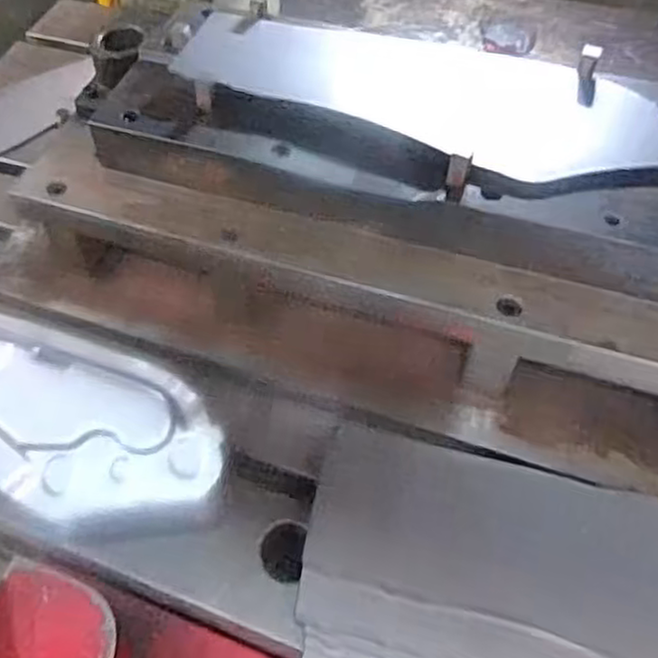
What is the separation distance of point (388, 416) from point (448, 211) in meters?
0.215

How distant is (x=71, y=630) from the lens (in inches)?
22.88

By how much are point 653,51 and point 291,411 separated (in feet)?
4.148

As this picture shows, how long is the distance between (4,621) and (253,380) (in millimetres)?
309

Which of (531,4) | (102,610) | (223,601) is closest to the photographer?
(102,610)

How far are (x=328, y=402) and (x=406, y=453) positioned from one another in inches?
3.57

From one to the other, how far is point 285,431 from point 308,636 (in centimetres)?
19.3

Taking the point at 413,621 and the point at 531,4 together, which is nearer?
the point at 413,621

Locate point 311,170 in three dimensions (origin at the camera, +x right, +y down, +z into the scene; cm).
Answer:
(-1.7, -14.1, 61.6)

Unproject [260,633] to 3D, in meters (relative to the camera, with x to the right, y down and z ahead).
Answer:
(-0.062, 0.257, 0.636)

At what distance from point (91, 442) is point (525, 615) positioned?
0.393 metres

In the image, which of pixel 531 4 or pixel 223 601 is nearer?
pixel 223 601

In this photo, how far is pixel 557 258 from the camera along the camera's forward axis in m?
0.599

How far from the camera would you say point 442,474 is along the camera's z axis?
0.686 meters

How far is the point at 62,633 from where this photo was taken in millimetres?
581

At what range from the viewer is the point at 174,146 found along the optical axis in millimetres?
644

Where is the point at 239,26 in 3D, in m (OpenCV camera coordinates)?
(-0.092, -0.310, 0.689)

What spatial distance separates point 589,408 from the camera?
694mm

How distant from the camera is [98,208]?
67.6 centimetres

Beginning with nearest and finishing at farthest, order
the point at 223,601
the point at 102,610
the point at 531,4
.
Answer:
the point at 102,610 → the point at 223,601 → the point at 531,4

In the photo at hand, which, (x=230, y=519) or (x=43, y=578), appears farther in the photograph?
(x=230, y=519)

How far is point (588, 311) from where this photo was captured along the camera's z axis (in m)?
0.607

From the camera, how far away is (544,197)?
586 mm
